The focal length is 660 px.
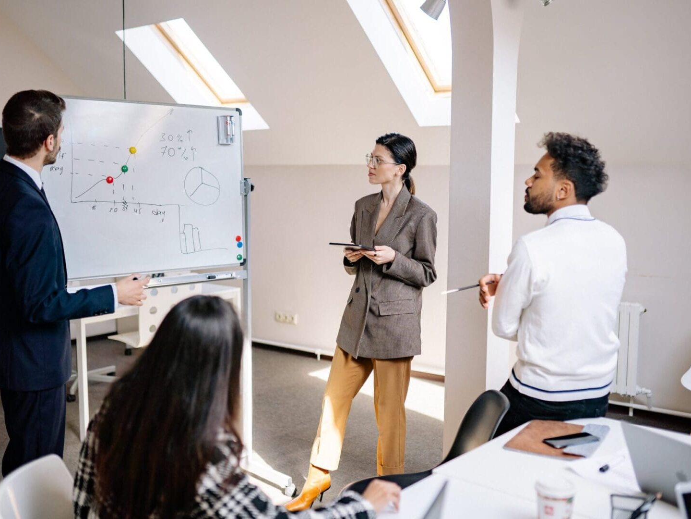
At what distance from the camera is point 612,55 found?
3174mm

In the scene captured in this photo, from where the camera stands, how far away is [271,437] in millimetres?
3635

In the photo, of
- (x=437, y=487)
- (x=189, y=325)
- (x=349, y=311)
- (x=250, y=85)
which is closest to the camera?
(x=189, y=325)

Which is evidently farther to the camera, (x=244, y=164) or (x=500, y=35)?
(x=244, y=164)

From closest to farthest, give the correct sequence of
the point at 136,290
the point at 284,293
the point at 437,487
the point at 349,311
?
the point at 437,487, the point at 136,290, the point at 349,311, the point at 284,293

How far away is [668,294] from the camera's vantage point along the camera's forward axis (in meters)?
3.75

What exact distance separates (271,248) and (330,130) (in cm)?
132

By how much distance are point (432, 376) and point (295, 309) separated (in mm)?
1300

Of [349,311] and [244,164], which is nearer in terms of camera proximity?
[349,311]

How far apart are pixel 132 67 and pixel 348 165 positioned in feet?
5.63

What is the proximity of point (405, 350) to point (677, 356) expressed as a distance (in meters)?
2.01

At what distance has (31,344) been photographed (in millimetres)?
2094

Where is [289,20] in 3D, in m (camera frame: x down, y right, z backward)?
(-1.40, -0.33, -3.85)

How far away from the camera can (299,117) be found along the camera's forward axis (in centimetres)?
459

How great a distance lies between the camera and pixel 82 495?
1.25m

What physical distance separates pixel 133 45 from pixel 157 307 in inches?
94.0

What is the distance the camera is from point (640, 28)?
299cm

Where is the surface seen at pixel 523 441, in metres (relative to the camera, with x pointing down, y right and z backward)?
(0.47, 0.46, -1.69)

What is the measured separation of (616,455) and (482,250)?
113cm

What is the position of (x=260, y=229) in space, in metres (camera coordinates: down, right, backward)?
(-0.25, -0.72, -5.57)

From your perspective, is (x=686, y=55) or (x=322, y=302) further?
(x=322, y=302)

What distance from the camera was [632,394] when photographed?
3794 mm

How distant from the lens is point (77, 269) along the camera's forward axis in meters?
2.70
